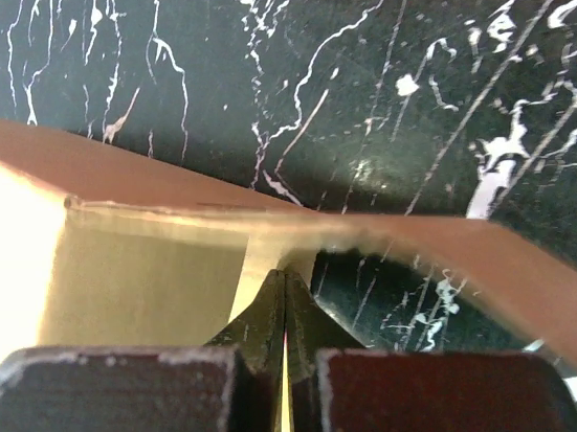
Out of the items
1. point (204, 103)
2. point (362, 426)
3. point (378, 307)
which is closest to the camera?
point (362, 426)

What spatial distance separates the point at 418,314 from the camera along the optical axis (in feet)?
0.443

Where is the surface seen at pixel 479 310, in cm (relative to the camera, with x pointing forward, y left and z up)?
(12.5, -5.9, -2.9)

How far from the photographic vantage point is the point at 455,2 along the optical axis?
0.124 m

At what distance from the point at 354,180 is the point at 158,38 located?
117 mm

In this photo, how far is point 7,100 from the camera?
264mm

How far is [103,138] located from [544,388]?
0.224 metres

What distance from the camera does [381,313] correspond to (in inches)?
5.58

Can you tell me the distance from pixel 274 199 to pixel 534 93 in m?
0.090

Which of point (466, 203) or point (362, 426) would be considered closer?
point (362, 426)

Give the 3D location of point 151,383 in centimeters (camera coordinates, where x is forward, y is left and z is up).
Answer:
(3.2, 1.1, -1.3)

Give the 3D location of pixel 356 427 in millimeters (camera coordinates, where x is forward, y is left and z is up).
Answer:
(30, -5, -16)

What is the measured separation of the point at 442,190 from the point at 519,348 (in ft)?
0.173

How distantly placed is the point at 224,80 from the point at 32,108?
150 mm

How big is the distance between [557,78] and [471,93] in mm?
22

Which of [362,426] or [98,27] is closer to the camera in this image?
[362,426]

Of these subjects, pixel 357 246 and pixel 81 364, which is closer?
pixel 81 364

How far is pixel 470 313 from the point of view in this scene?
4.98 inches

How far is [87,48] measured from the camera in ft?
0.715

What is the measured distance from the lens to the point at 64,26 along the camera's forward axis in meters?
0.227

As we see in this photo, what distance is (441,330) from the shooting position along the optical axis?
13.1 cm

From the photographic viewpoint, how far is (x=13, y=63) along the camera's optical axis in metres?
0.257

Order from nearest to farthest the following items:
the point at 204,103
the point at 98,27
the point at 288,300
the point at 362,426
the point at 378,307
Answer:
the point at 362,426 < the point at 288,300 < the point at 378,307 < the point at 204,103 < the point at 98,27
